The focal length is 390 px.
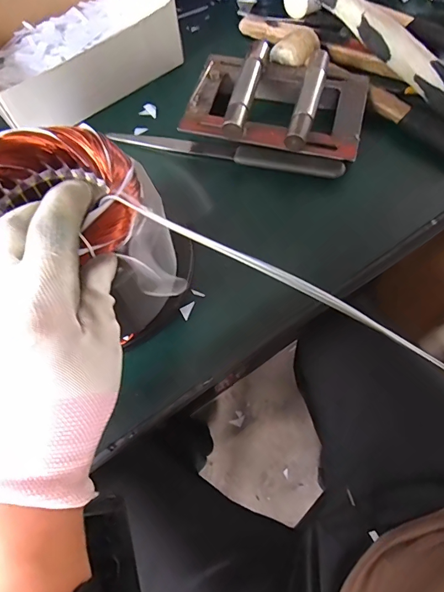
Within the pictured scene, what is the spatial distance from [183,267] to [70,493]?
0.226 m

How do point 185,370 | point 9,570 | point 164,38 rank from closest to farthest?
point 9,570, point 185,370, point 164,38

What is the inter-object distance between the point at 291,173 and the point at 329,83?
11.8 centimetres

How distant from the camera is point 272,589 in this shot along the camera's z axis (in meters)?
0.386

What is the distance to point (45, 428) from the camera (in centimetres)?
19.1

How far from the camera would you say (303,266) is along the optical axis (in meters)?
0.466

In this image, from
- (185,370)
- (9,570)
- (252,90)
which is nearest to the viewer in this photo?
(9,570)

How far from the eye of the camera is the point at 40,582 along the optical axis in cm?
18.0

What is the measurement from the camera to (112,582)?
22.3 cm

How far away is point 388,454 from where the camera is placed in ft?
1.447

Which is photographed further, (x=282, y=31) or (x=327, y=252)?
(x=282, y=31)

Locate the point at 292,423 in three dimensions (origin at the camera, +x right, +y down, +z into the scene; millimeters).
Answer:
(187, 335, 1023)

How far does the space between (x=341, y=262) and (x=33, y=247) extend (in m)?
0.348

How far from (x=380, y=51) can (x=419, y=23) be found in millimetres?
69

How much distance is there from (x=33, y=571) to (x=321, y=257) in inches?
15.13

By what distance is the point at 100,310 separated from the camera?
0.220m

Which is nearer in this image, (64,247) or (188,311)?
(64,247)

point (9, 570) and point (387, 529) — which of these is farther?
point (387, 529)

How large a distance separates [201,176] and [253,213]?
7.4cm

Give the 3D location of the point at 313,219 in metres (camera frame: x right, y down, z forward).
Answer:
(0.105, -0.088, 0.447)

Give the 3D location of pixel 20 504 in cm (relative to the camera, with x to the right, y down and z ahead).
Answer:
(-9.5, 9.8, 18.4)

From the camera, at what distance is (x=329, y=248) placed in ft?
1.483

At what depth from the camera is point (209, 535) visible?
42.7 cm
